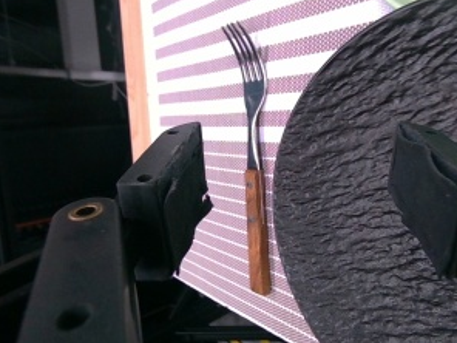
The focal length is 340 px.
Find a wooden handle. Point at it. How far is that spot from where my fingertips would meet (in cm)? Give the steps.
Where the fingertips would meet: at (291, 146), depth ~ 10.8 cm
Wooden handle: at (257, 220), depth ~ 25.5 cm
Forward = object depth - fingertip depth = 25.5 - 10.8 = 14.7 cm
Right of the fingertips ~ -1.9 cm
Down from the fingertips ~ 5.0 cm
Distance = sqrt(forward**2 + right**2 + down**2) = sqrt(14.7**2 + (-1.9)**2 + 5.0**2) = 15.6 cm
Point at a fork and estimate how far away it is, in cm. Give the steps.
Pixel: (252, 67)
Edges: (241, 25), (270, 291)
Span in the image = sqrt((270 - 241)**2 + (291 - 25)**2) = 268 px
Real span ~ 20.5 cm
Depth = focal length * real span / span in the image = 340 * 20.5 / 268 = 26.0 cm
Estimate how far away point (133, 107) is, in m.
0.440
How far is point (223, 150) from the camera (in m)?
0.286
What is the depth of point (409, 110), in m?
0.160
